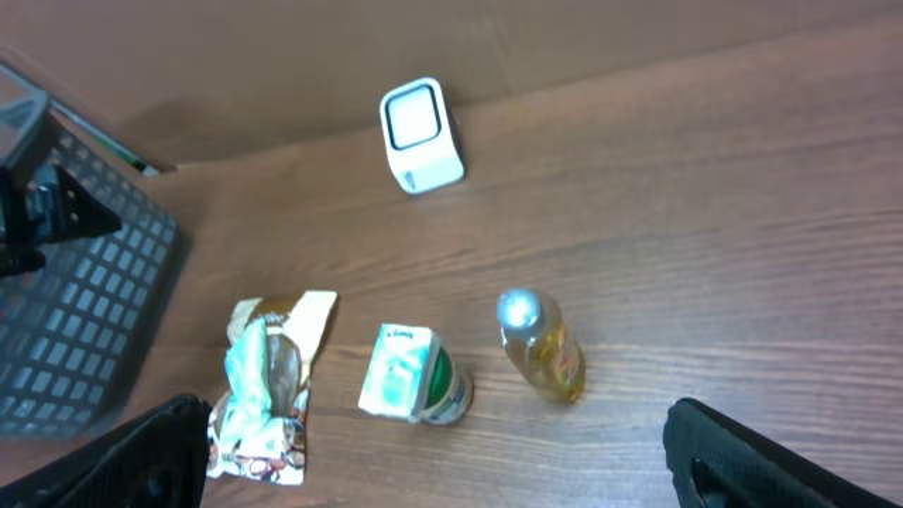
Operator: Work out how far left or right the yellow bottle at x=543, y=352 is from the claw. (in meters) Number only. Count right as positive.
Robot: 0.069
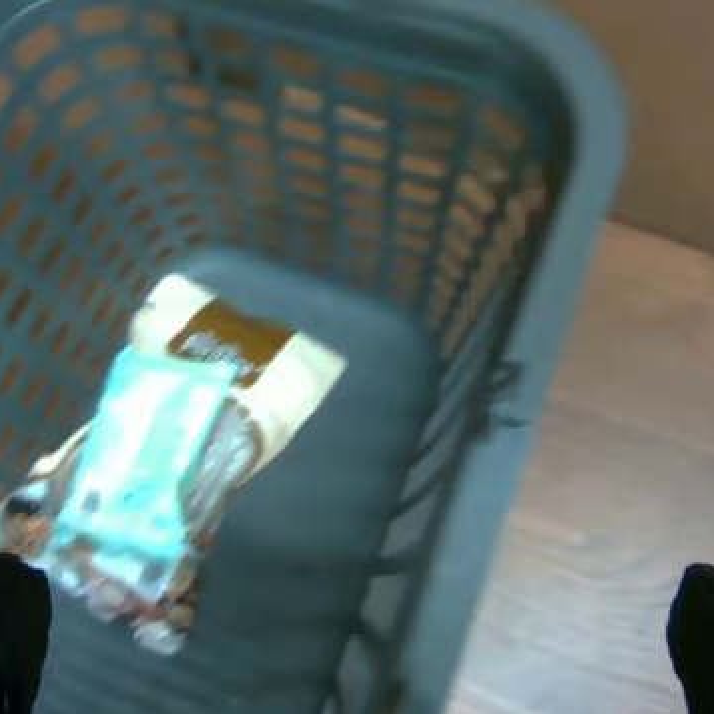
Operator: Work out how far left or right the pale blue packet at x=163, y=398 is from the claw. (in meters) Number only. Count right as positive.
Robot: -0.121
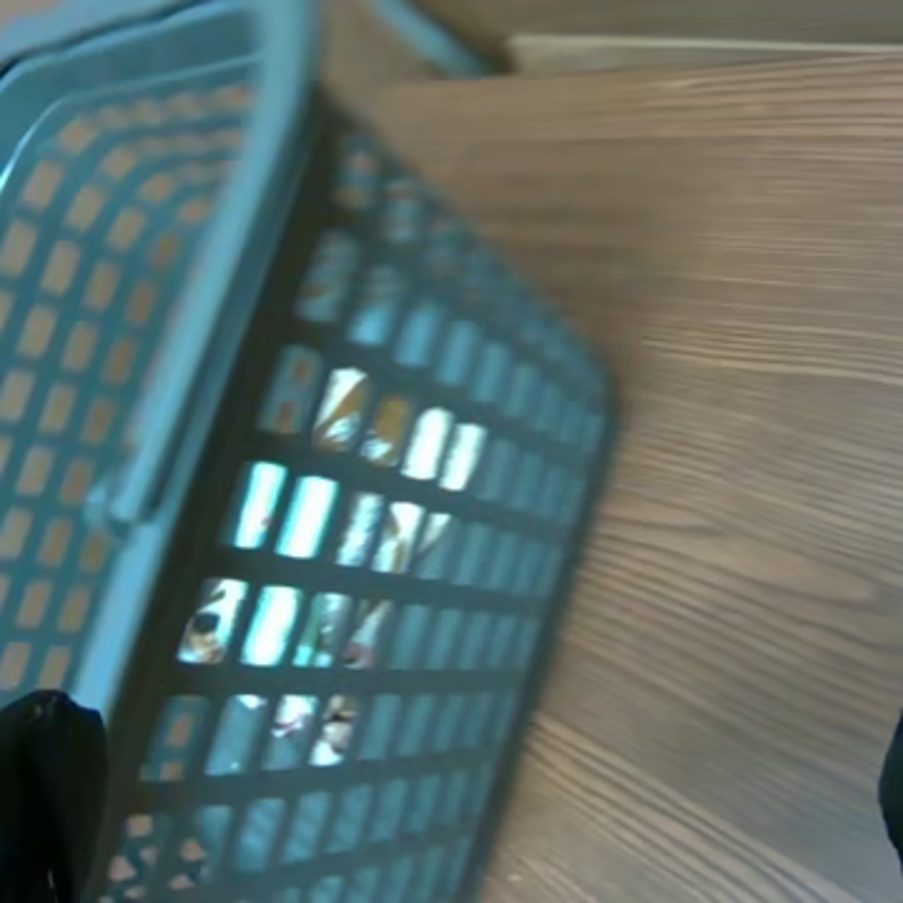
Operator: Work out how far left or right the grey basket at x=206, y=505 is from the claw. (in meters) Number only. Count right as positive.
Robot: -0.074
